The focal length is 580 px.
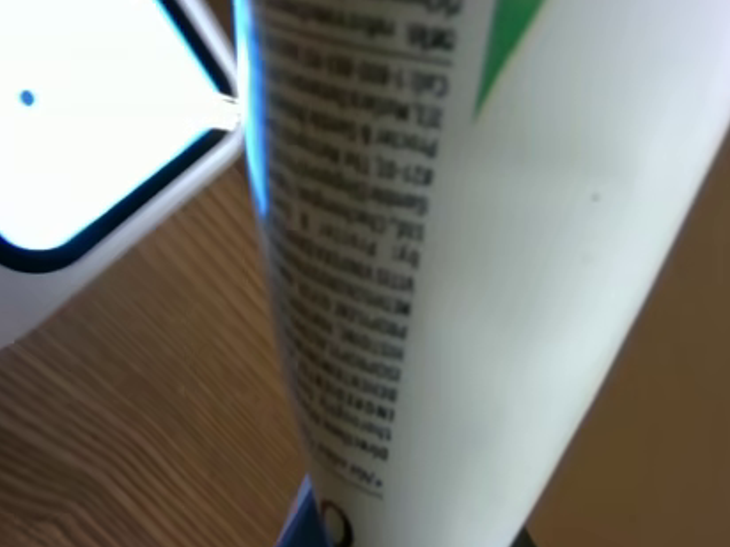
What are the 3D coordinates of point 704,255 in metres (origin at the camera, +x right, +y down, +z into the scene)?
(0.151, -0.008, 0.244)

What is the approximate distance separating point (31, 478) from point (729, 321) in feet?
1.00

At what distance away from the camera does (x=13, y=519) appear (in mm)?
213

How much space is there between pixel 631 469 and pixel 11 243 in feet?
1.24

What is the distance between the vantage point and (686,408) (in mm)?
315

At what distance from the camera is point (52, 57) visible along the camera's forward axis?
0.510ft

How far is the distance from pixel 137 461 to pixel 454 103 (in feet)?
0.81

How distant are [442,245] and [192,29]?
156 mm

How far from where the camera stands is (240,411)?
11.64 inches

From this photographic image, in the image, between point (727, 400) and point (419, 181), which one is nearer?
point (419, 181)

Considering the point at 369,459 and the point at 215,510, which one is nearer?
the point at 369,459

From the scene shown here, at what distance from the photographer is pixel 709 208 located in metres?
0.23

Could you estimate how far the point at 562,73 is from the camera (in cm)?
4.4

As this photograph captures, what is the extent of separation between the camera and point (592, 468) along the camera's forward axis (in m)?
0.39

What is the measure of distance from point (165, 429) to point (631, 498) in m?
0.32

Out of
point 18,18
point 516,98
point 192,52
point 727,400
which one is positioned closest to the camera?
point 516,98

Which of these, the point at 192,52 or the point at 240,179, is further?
the point at 240,179

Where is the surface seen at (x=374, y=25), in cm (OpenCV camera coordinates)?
(0.1, -1.9, 4.4)

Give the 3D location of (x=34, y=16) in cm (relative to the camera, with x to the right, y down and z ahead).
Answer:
(-8.4, -6.6, 15.1)

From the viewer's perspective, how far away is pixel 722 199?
222 millimetres

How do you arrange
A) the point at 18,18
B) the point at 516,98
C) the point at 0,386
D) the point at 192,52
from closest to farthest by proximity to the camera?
the point at 516,98
the point at 18,18
the point at 192,52
the point at 0,386

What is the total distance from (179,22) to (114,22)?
1.8 centimetres

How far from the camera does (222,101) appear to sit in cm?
18.5
